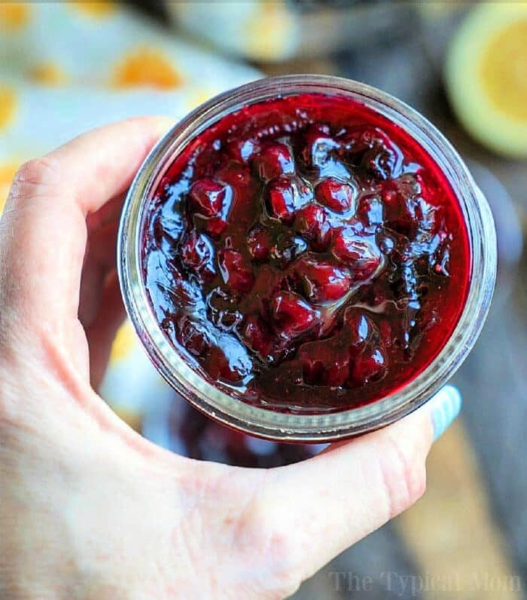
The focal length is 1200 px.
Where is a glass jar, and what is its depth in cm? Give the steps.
Position in the image: (308, 421)
Edges: (121, 277), (495, 264)
Apparent size = √((495 - 121)² + (277 - 264)²) = 374 px
True size ≈ 8.0 cm
Distance = focal length × true size / apparent size = 1200 × 8.0 / 374 = 25.7 cm
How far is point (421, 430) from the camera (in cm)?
27.8
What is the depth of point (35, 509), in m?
0.26
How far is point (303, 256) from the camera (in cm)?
24.9
